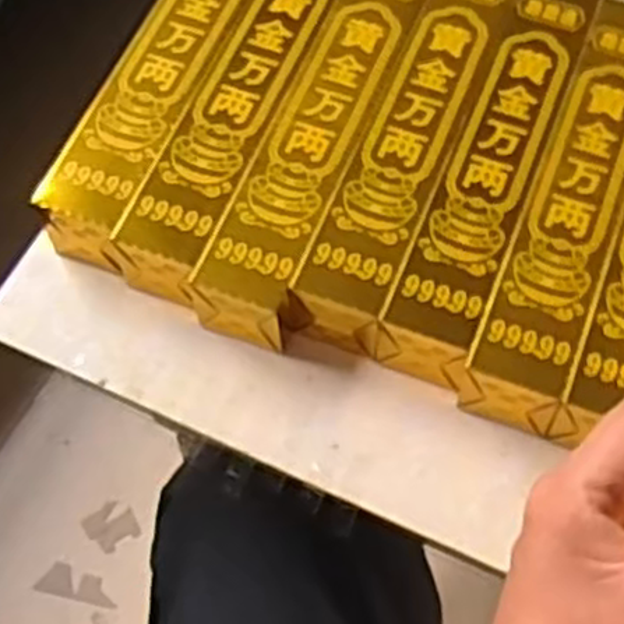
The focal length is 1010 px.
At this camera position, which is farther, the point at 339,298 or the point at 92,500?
the point at 92,500

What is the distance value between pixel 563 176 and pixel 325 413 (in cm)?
15.9

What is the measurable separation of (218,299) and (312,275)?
44 mm

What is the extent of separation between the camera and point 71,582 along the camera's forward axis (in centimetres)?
95.4

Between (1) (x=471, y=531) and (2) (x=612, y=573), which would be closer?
(2) (x=612, y=573)

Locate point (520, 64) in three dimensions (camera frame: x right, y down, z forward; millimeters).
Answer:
(105, -124, 508)

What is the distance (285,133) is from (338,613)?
24.1 centimetres

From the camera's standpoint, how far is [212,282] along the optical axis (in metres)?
0.454

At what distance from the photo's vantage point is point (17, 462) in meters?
1.008

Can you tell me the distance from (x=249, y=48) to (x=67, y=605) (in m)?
0.624

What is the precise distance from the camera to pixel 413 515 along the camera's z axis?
0.448 m

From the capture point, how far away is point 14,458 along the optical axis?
1.011 m

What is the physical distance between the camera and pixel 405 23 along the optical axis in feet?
1.710

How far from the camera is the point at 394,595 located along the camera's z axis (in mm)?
533

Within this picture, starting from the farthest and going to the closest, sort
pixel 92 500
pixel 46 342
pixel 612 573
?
pixel 92 500
pixel 46 342
pixel 612 573

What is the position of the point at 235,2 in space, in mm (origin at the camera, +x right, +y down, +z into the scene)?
(-40, -161, 530)

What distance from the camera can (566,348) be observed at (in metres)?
0.434

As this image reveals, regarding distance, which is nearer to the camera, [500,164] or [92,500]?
[500,164]

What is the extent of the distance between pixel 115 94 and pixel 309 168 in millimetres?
106

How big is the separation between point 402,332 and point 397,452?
5.7cm

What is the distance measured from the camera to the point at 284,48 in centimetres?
51.5

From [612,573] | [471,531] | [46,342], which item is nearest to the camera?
[612,573]

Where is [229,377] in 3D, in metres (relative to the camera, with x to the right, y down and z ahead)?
(-0.039, 0.031, 0.480)
